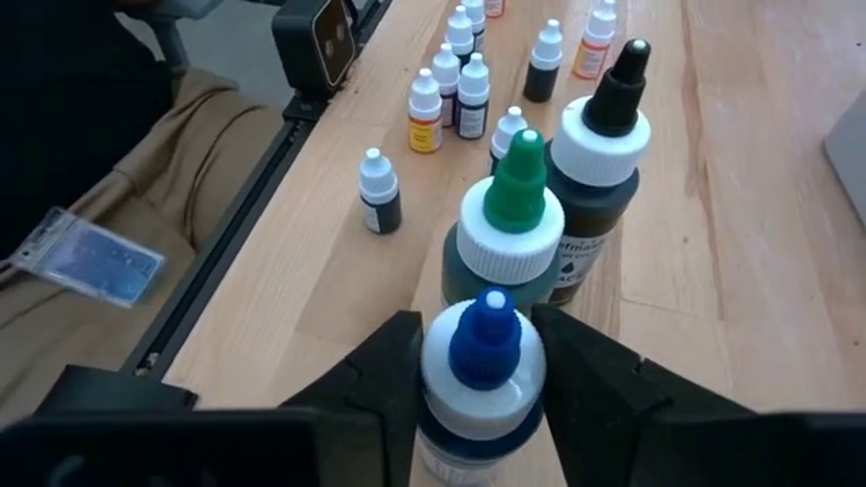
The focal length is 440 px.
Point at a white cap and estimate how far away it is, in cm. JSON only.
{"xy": [376, 180], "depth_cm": 19.7}
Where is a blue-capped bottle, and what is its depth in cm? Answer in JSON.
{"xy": [482, 351], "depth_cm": 8.3}
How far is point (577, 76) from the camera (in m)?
0.300
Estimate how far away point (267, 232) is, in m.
0.226
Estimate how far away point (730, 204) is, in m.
0.236
